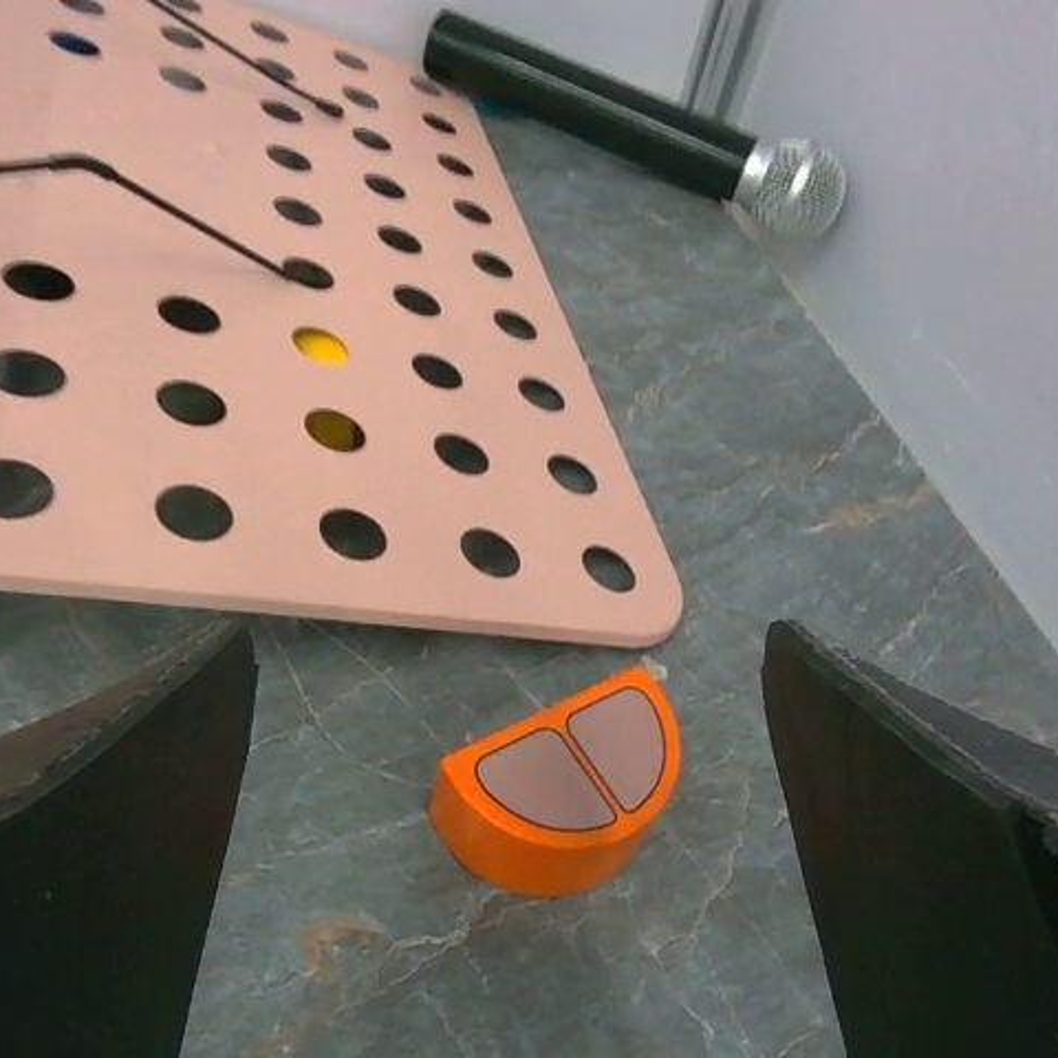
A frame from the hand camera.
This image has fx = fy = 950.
In the real world, how wide is the orange half-round block at x=554, y=792? 45 millimeters
Guess the length of the orange half-round block at x=554, y=792. 64 millimeters
